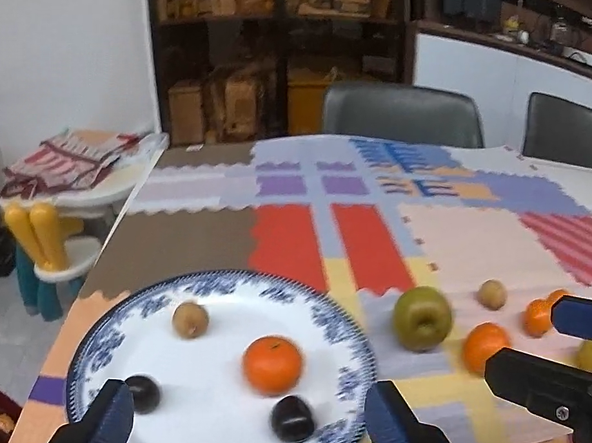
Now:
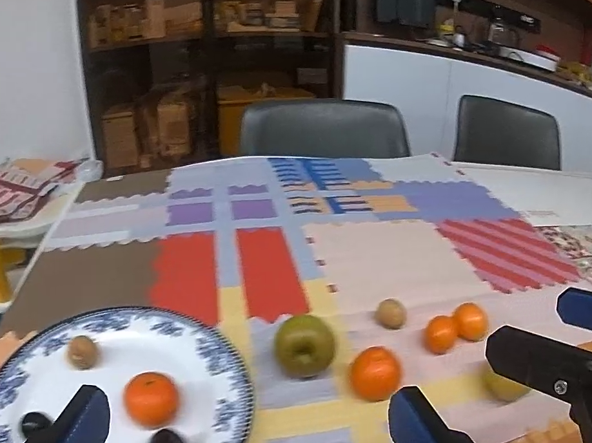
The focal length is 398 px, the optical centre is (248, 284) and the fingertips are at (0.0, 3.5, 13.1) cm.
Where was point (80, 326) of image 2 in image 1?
[181, 288]
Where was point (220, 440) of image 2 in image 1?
[347, 408]
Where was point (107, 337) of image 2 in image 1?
[211, 301]
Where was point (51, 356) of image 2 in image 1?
[150, 318]
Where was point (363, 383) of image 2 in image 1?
[477, 358]
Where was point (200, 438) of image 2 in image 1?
[325, 407]
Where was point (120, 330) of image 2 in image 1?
[226, 294]
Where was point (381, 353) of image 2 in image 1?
[495, 330]
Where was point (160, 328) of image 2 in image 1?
[269, 293]
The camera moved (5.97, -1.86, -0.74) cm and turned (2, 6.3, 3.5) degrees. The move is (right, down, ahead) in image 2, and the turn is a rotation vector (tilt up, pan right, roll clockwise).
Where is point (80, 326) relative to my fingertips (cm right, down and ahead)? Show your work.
Same point in image 1: (181, 288)
Lens distortion: too large to triangulate
Depth by eye ≈ 34.1 cm
Right of the camera ≈ -15.5 cm
Down from the camera ≈ 3.8 cm
From the fingertips = (right, down, depth) - fingertips = (-15.5, 3.8, 34.1) - (0.0, 3.5, 13.1) = (-15.5, 0.3, 21.0) cm
Between the fingers? no
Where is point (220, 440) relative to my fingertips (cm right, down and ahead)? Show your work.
Same point in image 1: (347, 408)
Lens distortion: too large to triangulate
Depth by eye ≈ 24.9 cm
Right of the camera ≈ -1.9 cm
Down from the camera ≈ 10.3 cm
From the fingertips = (right, down, depth) - fingertips = (-1.9, 10.3, 24.9) - (0.0, 3.5, 13.1) = (-1.9, 6.8, 11.8) cm
Between the fingers? no
